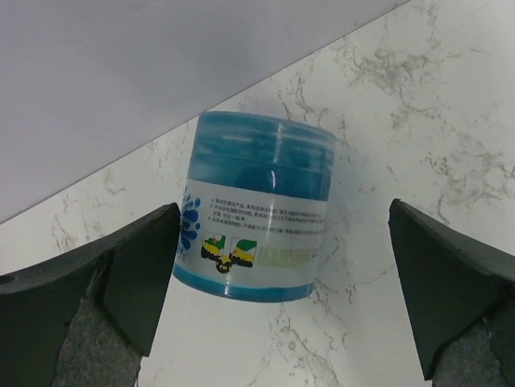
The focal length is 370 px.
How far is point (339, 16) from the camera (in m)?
0.181
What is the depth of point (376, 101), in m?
0.189
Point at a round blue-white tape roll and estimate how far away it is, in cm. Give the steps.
Position in the image: (256, 206)
Endpoints: (241, 300), (268, 118)
Apparent span = √((268 - 241)² + (300 - 118)²) = 184 px
True span ≈ 6.5 cm
Depth = focal length × true span / apparent span = 370 × 6.5 / 184 = 13.1 cm
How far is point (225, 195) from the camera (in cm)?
13.0
